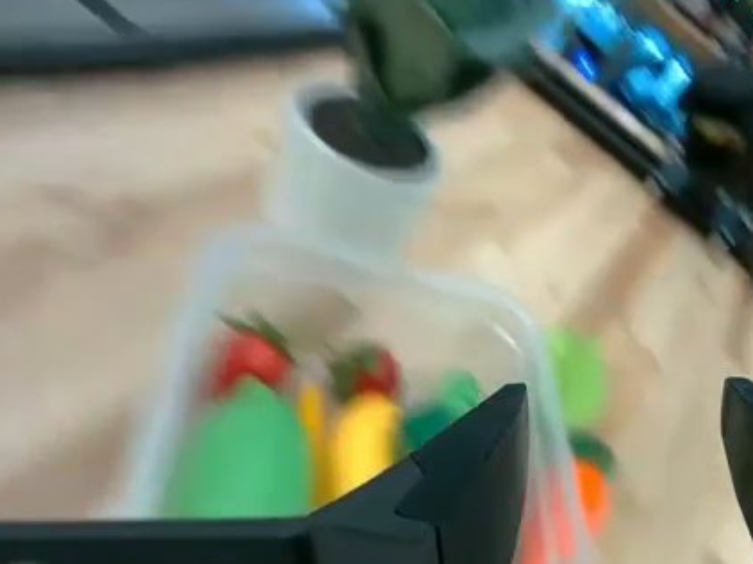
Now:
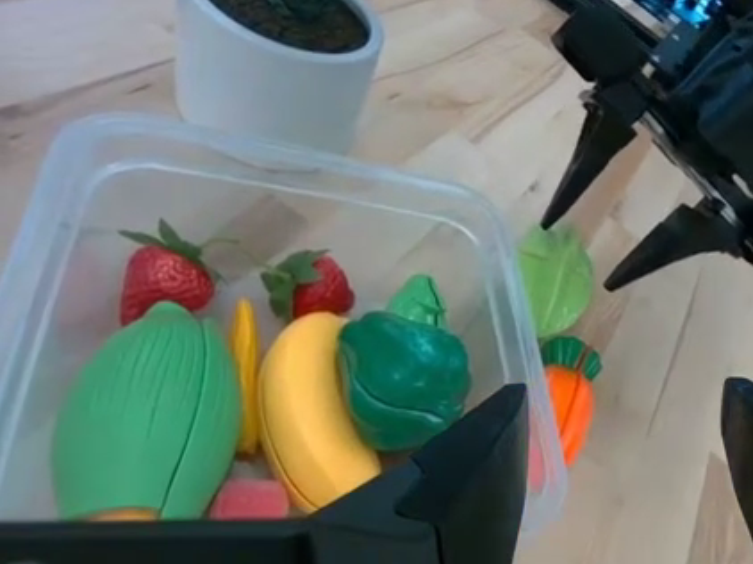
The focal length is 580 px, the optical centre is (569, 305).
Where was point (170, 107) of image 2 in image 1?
[254, 208]
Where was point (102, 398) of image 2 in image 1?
[211, 462]
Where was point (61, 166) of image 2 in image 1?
[202, 266]
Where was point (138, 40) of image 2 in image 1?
[232, 149]
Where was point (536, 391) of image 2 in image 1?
[565, 479]
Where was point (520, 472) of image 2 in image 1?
on the gripper
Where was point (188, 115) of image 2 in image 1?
[269, 215]
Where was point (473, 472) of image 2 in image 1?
on the gripper
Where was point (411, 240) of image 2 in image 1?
[455, 337]
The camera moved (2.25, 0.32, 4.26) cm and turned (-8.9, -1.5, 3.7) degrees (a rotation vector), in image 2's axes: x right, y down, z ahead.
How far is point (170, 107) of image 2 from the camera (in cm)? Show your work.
Same point in image 1: (254, 208)
Lens distortion: small
With the camera's turn undone = (254, 208) rotated by (8.9, 1.5, -3.7) degrees = (254, 135)
Parallax in x = 254 - 170 = 84 px
Pixels from centre = 254 - 569 = -315 px
Depth = (focal length × move right - pixels from centre × move ahead) / parallax = (580 × 2.25 - (-315) × 4.26) / 84 = (1305 - (-1341.9)) / 84 = 2646.9 / 84 = 31.5 cm
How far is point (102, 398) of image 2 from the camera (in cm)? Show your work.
Same point in image 1: (211, 462)
Lens distortion: small
With the camera's turn undone = (211, 462) rotated by (8.9, 1.5, -3.7) degrees = (250, 388)
Parallax in x = 250 - 102 = 148 px
Pixels from centre = 250 - 569 = -319 px
Depth = (focal length × move right - pixels from centre × move ahead) / parallax = (580 × 2.25 - (-319) × 4.26) / 148 = (1305 - (-1358.94)) / 148 = 2663.94 / 148 = 18.0 cm
